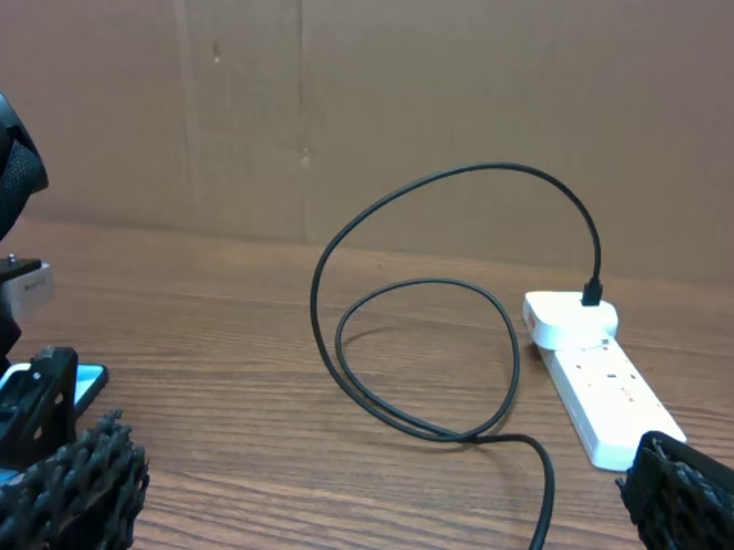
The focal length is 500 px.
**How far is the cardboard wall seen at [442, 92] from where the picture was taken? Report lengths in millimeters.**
Estimated at 546 mm.

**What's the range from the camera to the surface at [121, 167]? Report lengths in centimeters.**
Somewhere near 65.2 cm.

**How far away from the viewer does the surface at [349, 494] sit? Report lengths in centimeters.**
Roughly 30.3 cm from the viewpoint.

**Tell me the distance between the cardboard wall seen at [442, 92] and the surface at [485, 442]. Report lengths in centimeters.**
38.0 cm

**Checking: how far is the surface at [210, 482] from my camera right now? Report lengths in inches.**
Roughly 12.2 in from the viewpoint.

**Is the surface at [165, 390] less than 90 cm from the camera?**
yes

